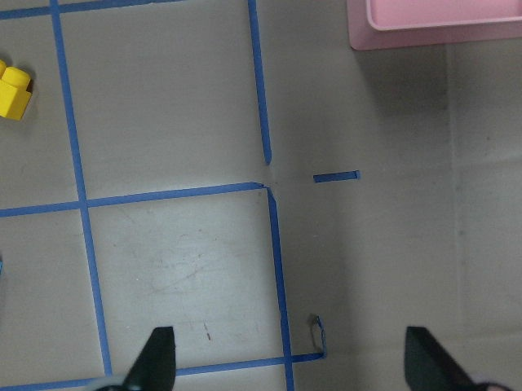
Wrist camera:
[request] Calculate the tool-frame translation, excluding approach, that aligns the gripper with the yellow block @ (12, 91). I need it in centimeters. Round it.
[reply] left: 31, then up: 15
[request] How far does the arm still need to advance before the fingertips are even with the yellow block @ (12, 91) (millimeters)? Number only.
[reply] 294
